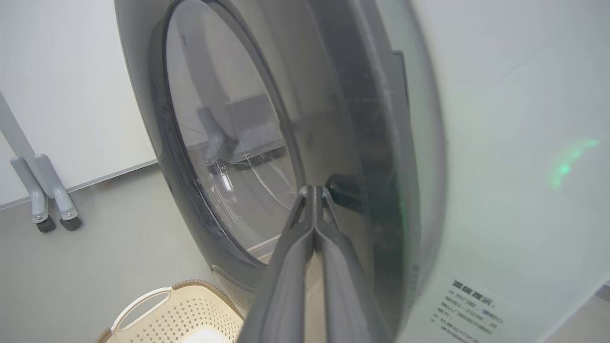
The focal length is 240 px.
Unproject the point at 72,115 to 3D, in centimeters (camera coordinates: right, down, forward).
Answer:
(-81.8, -19.1, 81.5)

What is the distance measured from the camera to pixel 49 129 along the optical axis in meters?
0.79

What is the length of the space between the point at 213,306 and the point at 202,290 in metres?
0.04

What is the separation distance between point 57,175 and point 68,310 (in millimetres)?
554

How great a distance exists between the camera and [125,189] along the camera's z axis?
1003 millimetres

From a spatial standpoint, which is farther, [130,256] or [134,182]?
[134,182]

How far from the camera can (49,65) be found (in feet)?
2.41

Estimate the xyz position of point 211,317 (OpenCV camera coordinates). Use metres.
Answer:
(-0.175, 0.286, 0.450)

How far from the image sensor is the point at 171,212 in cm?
84.8

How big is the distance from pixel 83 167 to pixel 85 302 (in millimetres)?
565

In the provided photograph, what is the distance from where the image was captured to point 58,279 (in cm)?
61.8

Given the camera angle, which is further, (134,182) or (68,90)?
(134,182)

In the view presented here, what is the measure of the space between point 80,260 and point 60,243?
14.6 cm

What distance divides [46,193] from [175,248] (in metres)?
0.59

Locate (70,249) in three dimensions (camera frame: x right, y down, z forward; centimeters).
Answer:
(-72.6, 25.4, 71.4)

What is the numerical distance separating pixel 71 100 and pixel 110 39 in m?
0.26

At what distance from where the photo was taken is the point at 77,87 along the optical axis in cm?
80.0

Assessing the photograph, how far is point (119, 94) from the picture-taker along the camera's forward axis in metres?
0.89

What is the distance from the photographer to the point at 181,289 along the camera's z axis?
1.471 feet

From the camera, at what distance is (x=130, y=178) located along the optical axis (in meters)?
1.08
